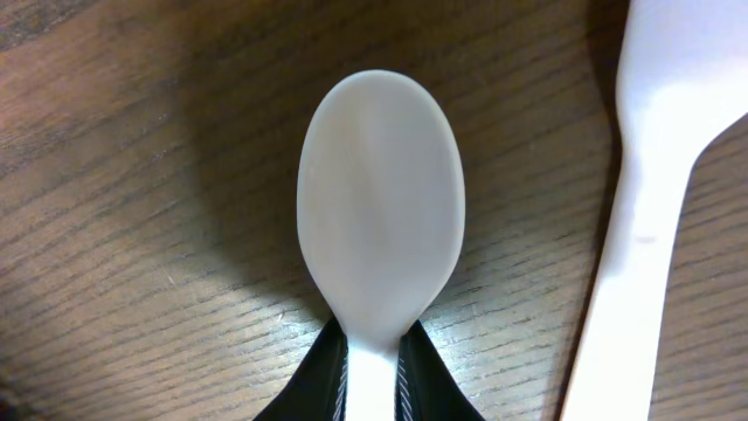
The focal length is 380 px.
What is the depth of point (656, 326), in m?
0.09
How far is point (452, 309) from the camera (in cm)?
9.3
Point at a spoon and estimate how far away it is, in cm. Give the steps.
Pixel: (380, 194)
Edges: (300, 245), (461, 245)
Apparent size = 461 - 300 = 161 px
Actual size ≈ 3.6 cm
Depth = focal length · actual size / apparent size = 380 · 3.6 / 161 = 8.5 cm
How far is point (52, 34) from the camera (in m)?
0.07
